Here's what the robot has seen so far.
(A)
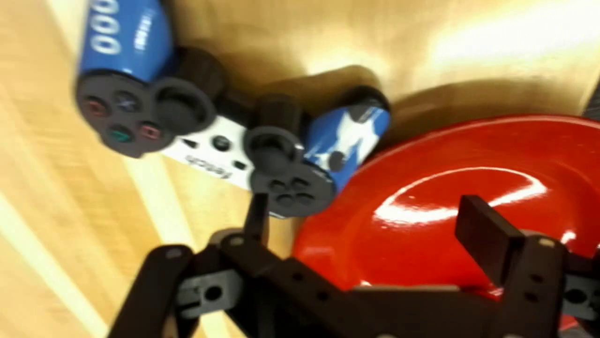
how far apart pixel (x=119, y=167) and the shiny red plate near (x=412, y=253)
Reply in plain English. About 22.6 cm, straight-line.
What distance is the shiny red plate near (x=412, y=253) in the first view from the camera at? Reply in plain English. 27.1 cm or so.
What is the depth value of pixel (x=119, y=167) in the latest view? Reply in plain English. Estimated at 23.9 cm.
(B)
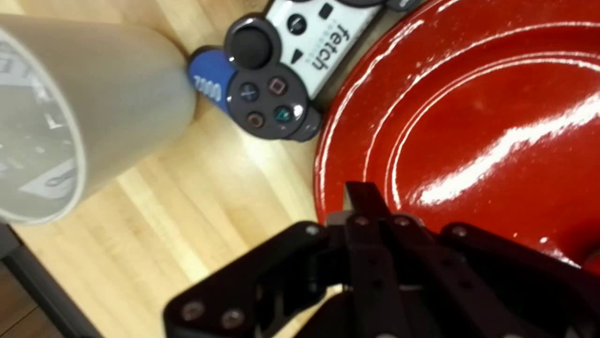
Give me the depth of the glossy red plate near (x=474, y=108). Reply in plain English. Approximately 20.8 cm.
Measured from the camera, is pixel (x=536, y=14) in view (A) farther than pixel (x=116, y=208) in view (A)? No.
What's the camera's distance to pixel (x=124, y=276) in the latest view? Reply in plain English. The depth is 35.6 cm.
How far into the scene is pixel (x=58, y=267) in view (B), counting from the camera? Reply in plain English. Somewhere near 37.9 cm.
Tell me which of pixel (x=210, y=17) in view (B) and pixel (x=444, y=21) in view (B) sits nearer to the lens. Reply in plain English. It's pixel (x=444, y=21) in view (B).
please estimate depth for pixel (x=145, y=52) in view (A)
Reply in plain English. The camera is 14.7 cm from pixel (x=145, y=52) in view (A).
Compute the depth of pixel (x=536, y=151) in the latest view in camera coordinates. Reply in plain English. Roughly 21.0 cm from the viewpoint.
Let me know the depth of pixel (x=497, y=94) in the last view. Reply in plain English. It's about 20.2 cm away.
